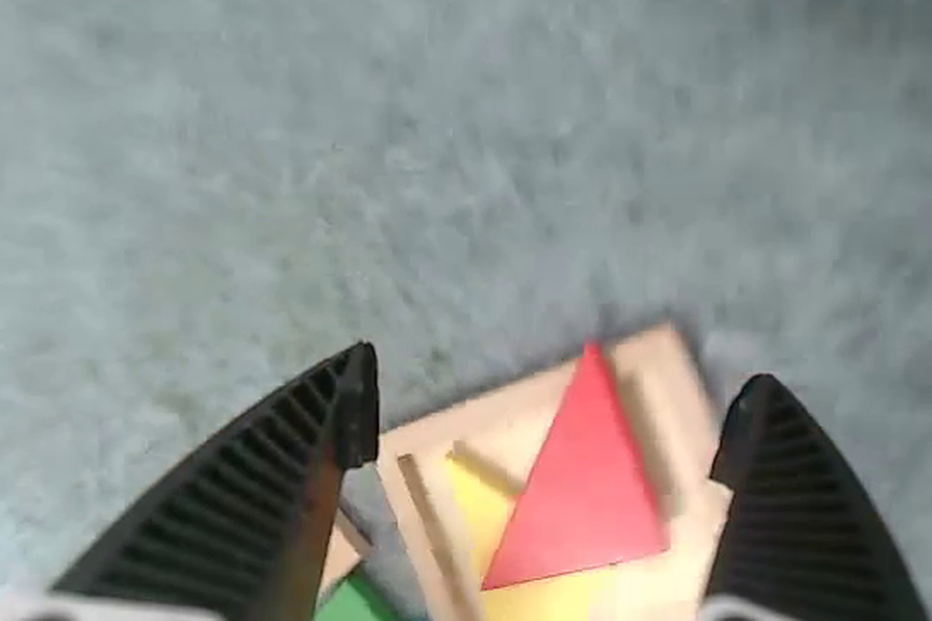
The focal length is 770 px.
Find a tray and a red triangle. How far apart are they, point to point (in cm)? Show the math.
Tray: pixel (681, 354), depth ≈ 25.4 cm
Red triangle: pixel (579, 495), depth ≈ 27.5 cm
Gap in the image plane ≈ 6.1 cm
Depth gap = 27.5 - 25.4 = 2.1 cm
Total distance = √(gap in the image plane² + depth gap²) = √(6.1² + 2.1²) = 6.5 cm
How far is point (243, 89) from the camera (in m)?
0.339
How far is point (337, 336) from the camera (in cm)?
32.9
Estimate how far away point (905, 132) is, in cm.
22.5
